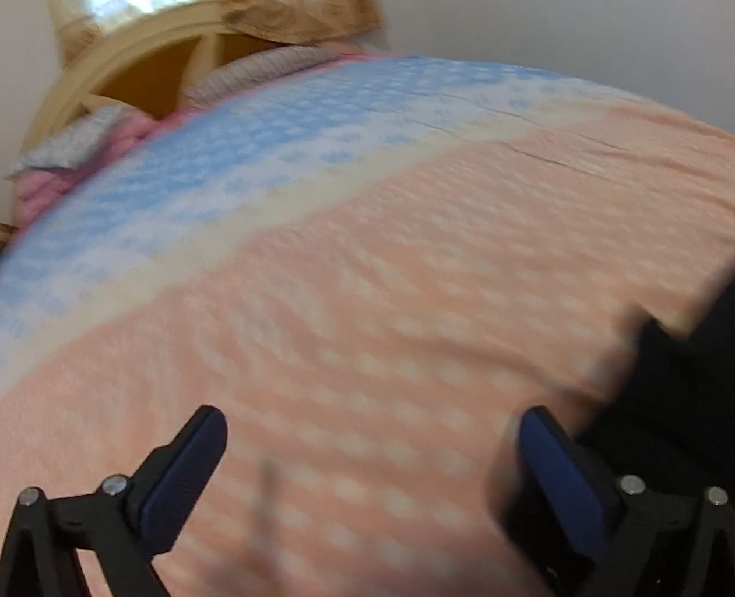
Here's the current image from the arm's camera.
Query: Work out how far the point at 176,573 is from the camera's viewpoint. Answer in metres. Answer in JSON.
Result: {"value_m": 0.111}
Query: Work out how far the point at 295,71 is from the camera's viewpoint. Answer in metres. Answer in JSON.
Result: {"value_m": 1.175}
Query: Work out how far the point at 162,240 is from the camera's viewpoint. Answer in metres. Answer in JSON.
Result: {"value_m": 0.343}
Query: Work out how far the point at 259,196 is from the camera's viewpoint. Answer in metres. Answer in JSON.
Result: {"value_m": 0.352}
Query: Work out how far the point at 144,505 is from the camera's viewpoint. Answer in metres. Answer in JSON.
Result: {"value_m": 0.057}
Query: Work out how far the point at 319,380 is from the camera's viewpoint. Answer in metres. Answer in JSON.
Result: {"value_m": 0.167}
